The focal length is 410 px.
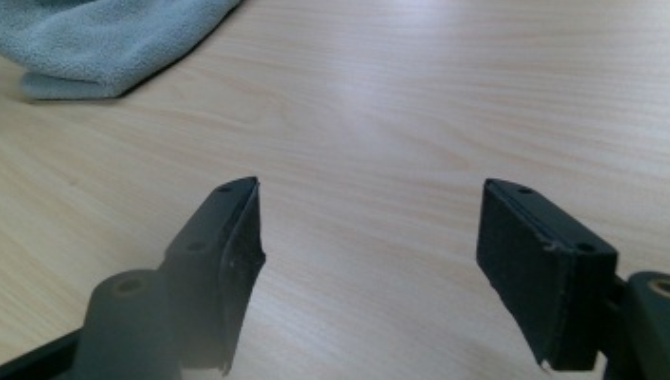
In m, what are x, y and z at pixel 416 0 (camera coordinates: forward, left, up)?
(0.313, -0.063, 0.145)

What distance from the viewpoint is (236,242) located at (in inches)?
3.11

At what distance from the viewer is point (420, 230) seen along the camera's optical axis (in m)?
0.171

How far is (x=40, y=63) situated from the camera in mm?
304

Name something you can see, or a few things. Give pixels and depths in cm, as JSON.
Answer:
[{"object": "towel", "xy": [112, 12], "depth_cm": 33.5}]

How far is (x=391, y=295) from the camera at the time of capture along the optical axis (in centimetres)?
15.3

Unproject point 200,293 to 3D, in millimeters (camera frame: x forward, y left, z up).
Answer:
(70, 23, -18)

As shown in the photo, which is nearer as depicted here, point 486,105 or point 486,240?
point 486,240

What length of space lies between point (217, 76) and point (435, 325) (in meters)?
0.234

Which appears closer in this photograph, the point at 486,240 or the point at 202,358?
the point at 202,358

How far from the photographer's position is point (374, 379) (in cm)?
13.5

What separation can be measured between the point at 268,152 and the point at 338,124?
42 millimetres

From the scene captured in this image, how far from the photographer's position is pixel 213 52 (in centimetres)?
32.7

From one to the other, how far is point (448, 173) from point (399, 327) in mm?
77

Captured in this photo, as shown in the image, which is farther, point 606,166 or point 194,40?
point 194,40

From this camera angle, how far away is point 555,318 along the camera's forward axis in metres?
0.072

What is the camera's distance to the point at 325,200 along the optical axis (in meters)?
0.193

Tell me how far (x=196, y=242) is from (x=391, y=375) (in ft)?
0.298
